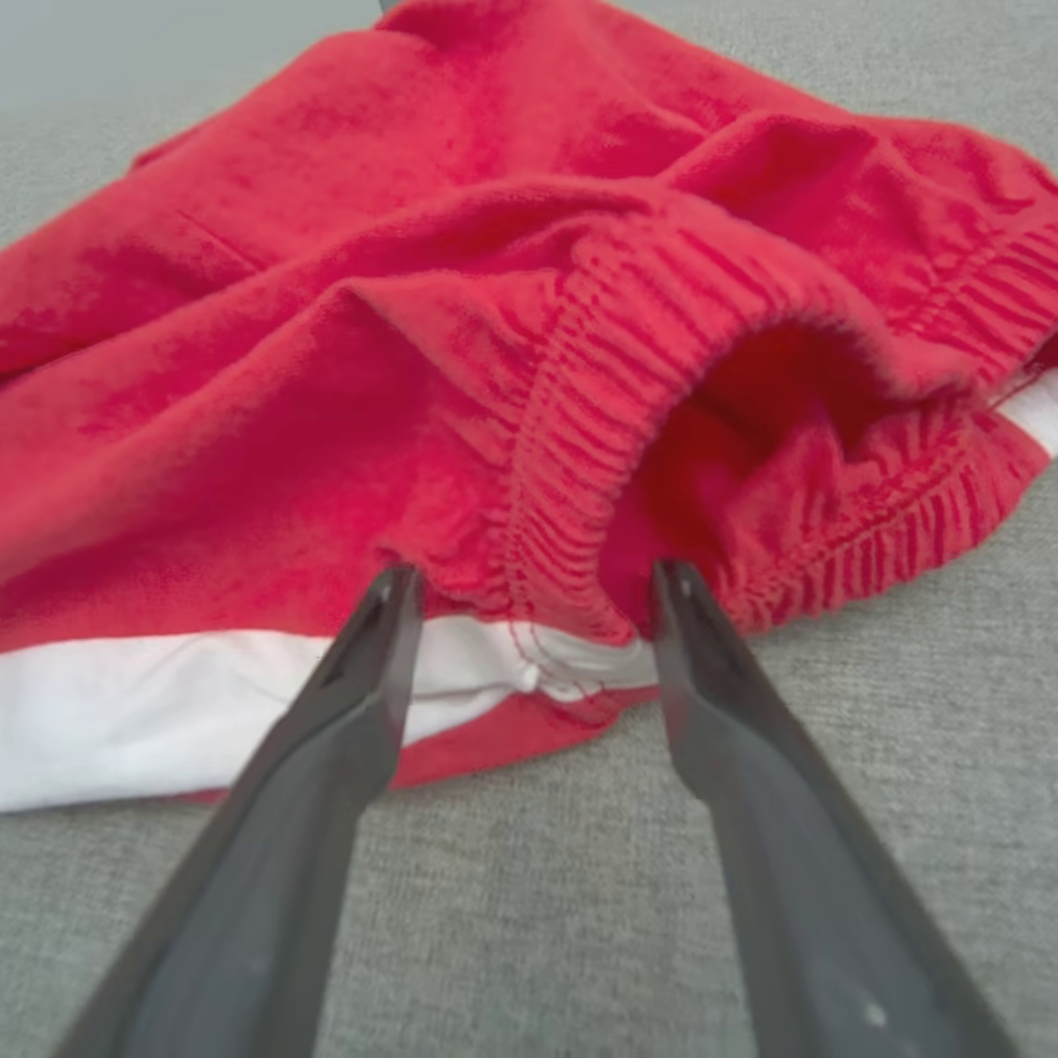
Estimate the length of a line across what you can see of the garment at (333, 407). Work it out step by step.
True size ≈ 12.9 cm
Edges: (195, 127), (508, 761)
Apparent size = √((508 − 195)² + (761 − 127)²) = 707 px
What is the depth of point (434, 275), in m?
0.098
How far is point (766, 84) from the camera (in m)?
0.135
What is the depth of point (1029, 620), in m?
0.119
